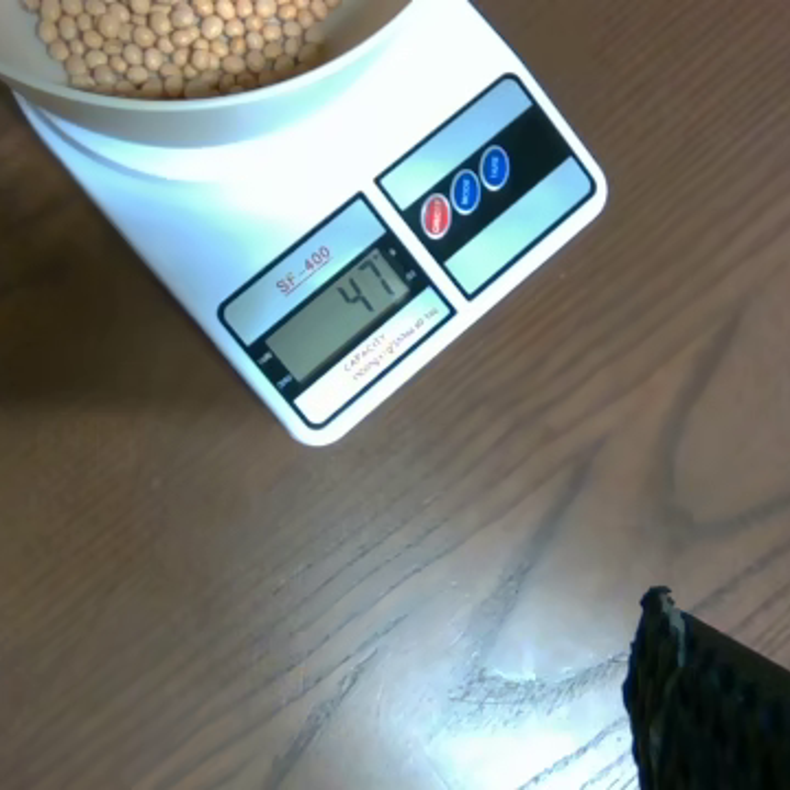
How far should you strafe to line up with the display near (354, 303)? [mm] right 15 millimetres
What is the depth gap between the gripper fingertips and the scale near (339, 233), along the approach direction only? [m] 0.180 metres
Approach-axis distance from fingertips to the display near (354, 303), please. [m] 0.170 metres
